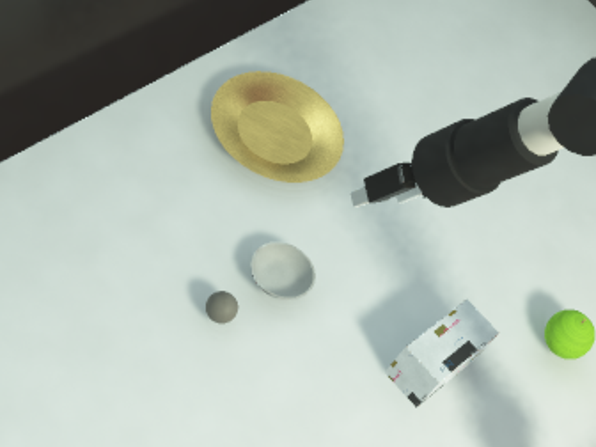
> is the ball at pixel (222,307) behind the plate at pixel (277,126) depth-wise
No.
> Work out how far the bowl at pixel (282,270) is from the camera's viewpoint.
1.57 m.
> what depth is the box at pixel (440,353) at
1.49 m.
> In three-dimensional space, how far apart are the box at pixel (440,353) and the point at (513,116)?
0.50 m.
